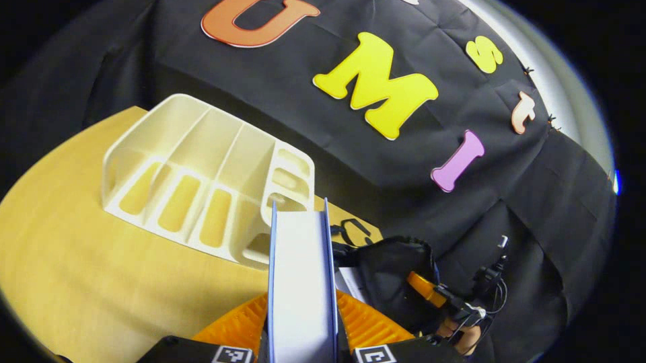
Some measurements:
How much distance separates the camera from the schoolbag at (391,272)?
Answer: 424 mm
Looking at this photo, would you say the thick book at (300,255) is nearer to the camera than the point at (218,160)?
Answer: Yes
How far is the white bookshelf at (199,174) from where the picture was taken?
Answer: 441 mm
i need the depth for the white book at (352,284)
Answer: 449 mm
